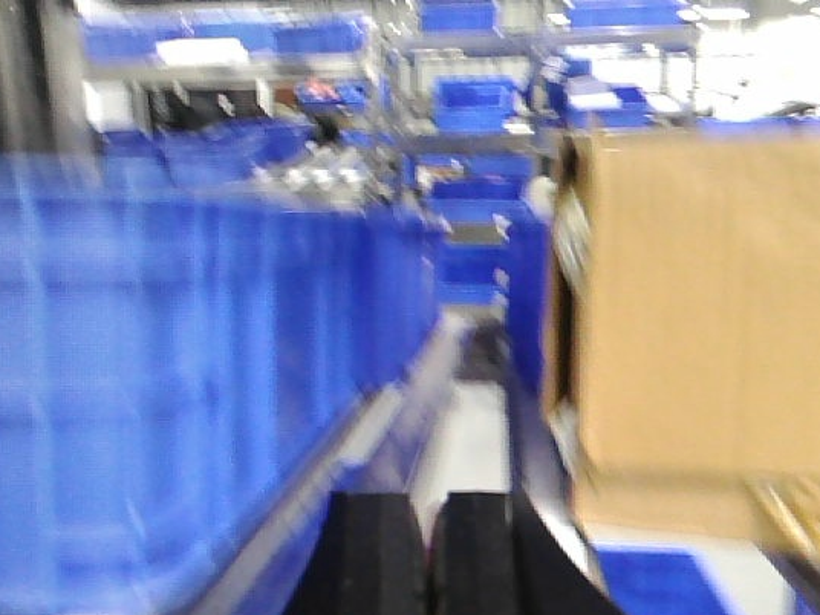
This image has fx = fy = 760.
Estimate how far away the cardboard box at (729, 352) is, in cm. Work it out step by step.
Physical size ≈ 18.0 cm
Endpoints: (729, 138), (729, 536)
Size in pixels = 536 - 138 = 398 px
Distance from the camera = focal length · physical size / size in pixels = 760 · 18.0 / 398 = 34.4 cm
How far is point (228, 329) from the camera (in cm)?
34.0
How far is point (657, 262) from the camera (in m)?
0.340
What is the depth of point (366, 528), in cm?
10.4
